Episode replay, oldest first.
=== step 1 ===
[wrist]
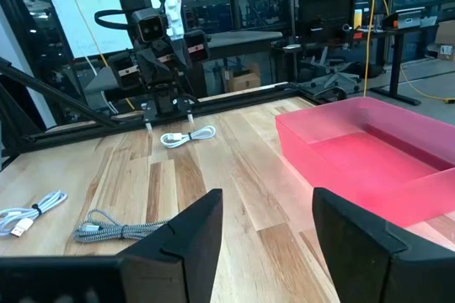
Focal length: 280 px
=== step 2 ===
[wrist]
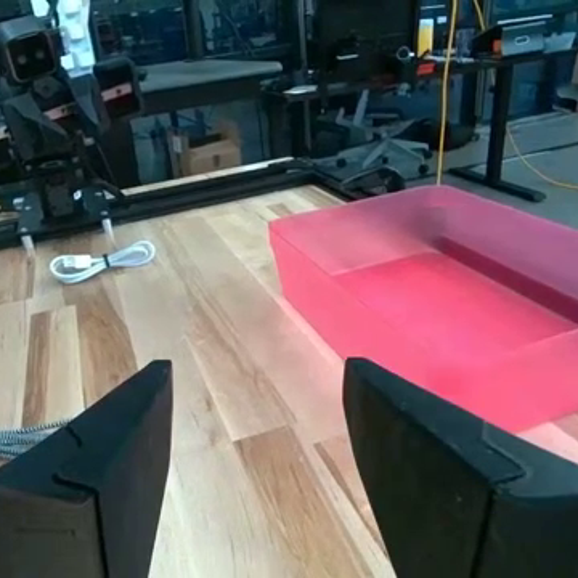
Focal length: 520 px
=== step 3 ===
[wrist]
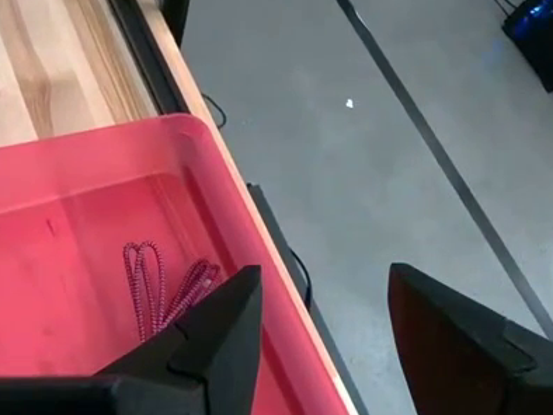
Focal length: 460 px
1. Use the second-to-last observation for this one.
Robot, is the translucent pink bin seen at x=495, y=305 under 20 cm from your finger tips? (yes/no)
No
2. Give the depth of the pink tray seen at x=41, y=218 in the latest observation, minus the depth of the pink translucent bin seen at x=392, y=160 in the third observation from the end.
-11.0 cm
